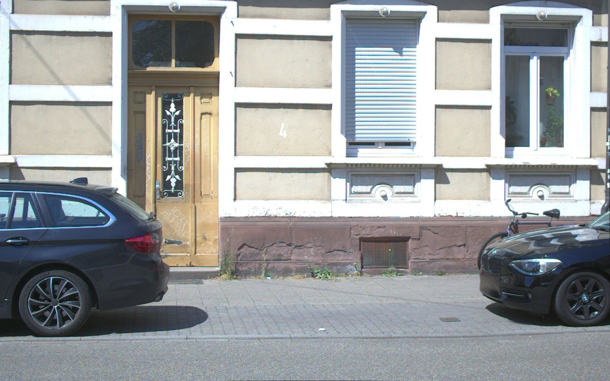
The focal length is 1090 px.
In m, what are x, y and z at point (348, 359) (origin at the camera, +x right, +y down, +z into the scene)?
(0.39, 1.46, 9.24)

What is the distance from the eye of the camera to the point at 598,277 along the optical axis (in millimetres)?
11094

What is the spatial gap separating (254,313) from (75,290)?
2.46m

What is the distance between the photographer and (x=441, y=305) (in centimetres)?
1272

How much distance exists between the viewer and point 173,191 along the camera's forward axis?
15.6m

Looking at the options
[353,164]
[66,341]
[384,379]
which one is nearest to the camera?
[384,379]

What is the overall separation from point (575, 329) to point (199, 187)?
6342 millimetres

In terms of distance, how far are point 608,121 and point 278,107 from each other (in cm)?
489

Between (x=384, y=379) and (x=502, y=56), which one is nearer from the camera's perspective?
(x=384, y=379)

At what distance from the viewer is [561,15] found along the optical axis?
15.9 metres

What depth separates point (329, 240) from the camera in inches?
607

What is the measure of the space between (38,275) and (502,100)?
7.88m

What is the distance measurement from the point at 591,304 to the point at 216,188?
628cm

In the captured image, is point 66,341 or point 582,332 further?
point 582,332

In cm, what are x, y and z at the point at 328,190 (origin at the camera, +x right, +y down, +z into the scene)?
(37, 5, 1557)

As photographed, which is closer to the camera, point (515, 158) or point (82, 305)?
point (82, 305)

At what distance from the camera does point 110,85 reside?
15162mm

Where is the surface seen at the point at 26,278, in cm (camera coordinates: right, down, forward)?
(-261, 86, 1030)

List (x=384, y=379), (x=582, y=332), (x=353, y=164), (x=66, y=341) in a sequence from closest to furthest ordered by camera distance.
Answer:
(x=384, y=379), (x=66, y=341), (x=582, y=332), (x=353, y=164)

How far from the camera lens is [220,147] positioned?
51.4 feet

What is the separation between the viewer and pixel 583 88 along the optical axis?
636 inches

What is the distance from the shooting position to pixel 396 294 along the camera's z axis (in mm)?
13678

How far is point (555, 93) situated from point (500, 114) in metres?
1.21
